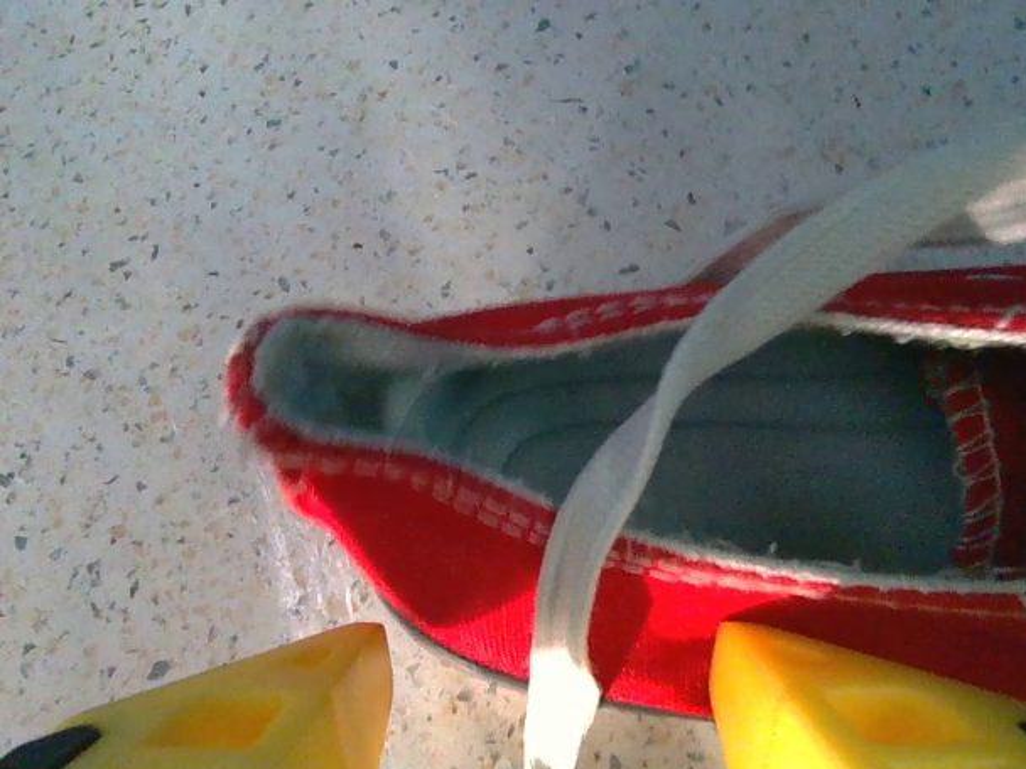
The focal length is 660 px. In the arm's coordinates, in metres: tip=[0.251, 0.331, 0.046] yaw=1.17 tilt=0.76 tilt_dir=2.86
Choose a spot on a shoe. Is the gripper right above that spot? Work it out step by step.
Shoe: pixel (861, 489)
Going straight down, the gripper lands at: (552, 656)
Error right in the picture ≈ 0.054 m
Error up in the picture ≈ 0.027 m
Picture right, in the arm's axes = (cos(yaw), sin(yaw)) = (cos(1.17), sin(1.17)) = (0.390, 0.921)
Picture up, in the arm's axes = (-sin(yaw), cos(yaw)) = (-0.921, 0.390)
Move = error right · picture right + error up · picture up = 0.054 · (0.390, 0.921) + 0.027 · (-0.921, 0.390) = (-0.004, 0.060) m
Goal = tip + move = (0.251, 0.331) + (-0.004, 0.060) = (0.247, 0.391) m
Distance to move = √((-0.004)² + 0.060²) = 0.060 m
Lined up (within 0.02 m)? 0.060 ≥ 0.02, so no
